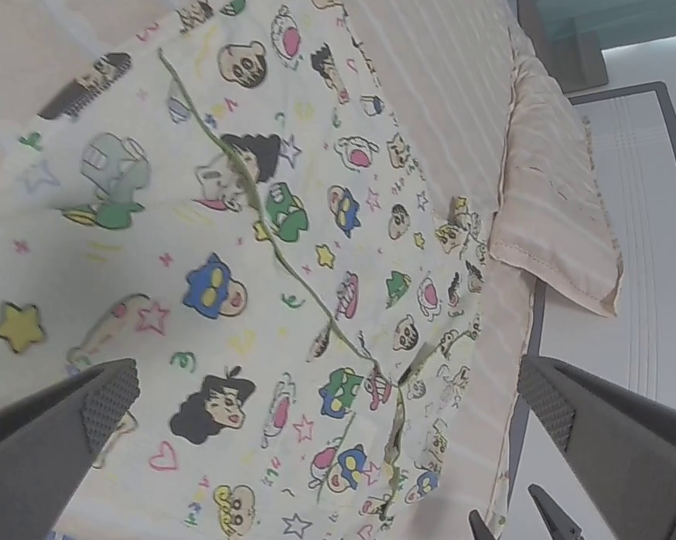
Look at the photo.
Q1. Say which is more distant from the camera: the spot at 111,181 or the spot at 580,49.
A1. spot at 580,49

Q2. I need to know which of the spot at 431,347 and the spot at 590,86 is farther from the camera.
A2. spot at 590,86

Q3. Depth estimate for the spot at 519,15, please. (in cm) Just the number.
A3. 125.7

